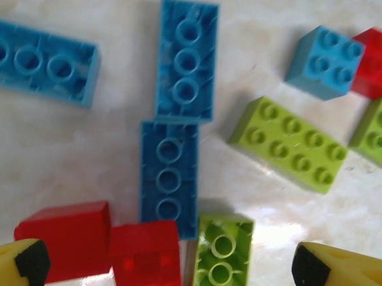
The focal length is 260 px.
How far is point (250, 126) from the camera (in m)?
0.147
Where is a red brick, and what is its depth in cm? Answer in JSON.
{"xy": [144, 262], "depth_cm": 11.4}
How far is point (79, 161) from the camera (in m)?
0.153
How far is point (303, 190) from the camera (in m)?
0.172
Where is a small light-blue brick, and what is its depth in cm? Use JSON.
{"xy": [324, 61], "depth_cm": 15.1}
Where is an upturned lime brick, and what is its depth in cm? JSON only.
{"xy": [220, 262], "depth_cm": 14.3}
